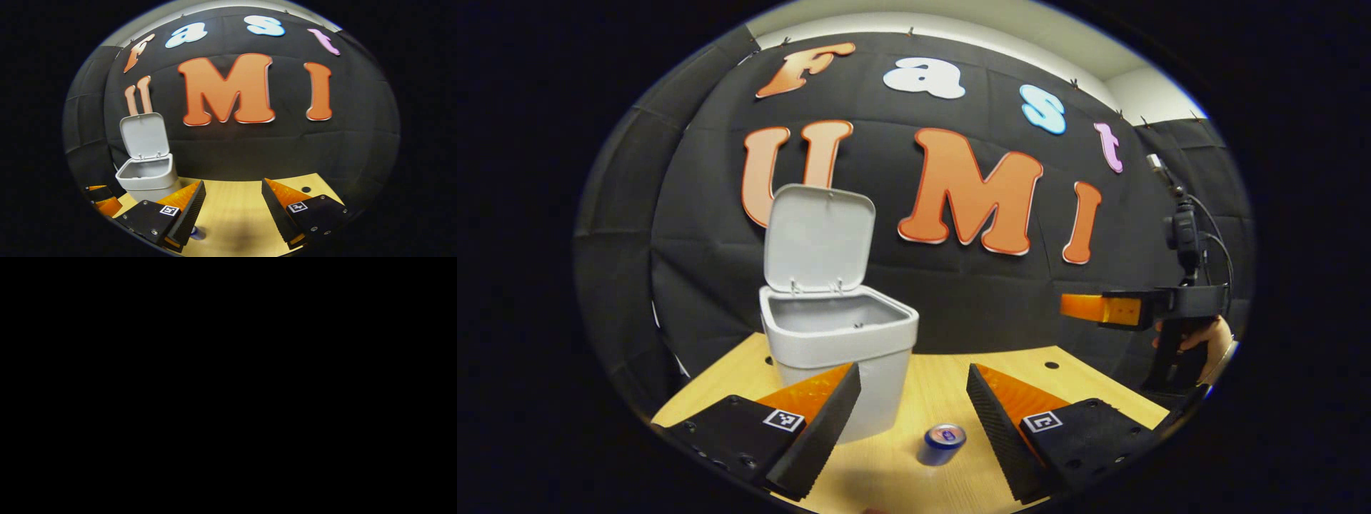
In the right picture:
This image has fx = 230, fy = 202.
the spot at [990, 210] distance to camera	21 inches.
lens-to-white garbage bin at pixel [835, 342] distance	9 inches.
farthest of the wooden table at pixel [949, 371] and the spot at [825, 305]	The wooden table at pixel [949, 371].
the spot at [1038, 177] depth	21 inches.
